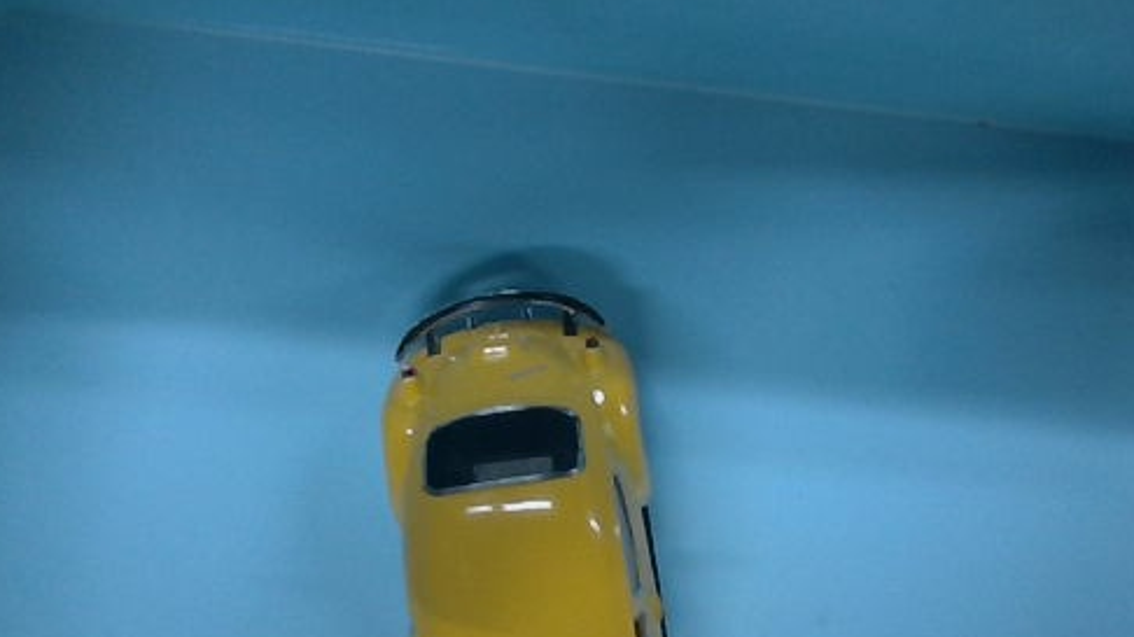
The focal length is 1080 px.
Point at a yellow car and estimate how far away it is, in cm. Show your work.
Pixel: (509, 418)
Opposite edges: (414, 636), (658, 598)
Apparent size = √((658 − 414)² + (636 − 598)²) = 247 px
Actual size ≈ 4.3 cm
Depth = focal length × actual size / apparent size = 1080 × 4.3 / 247 = 18.8 cm
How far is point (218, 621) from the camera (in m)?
0.221
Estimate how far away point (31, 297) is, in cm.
21.8
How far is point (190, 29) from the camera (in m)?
0.213
